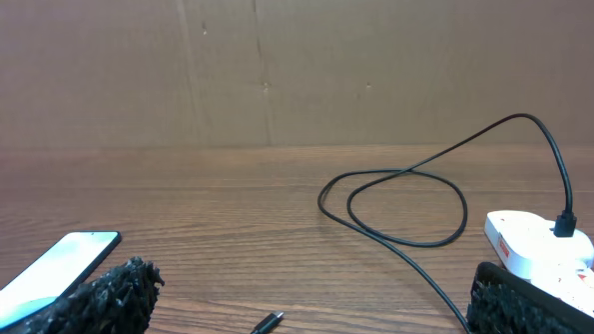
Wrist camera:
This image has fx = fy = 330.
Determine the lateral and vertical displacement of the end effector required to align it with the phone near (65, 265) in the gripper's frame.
28 cm left, 19 cm down

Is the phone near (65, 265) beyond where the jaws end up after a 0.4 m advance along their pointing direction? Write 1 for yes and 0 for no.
0

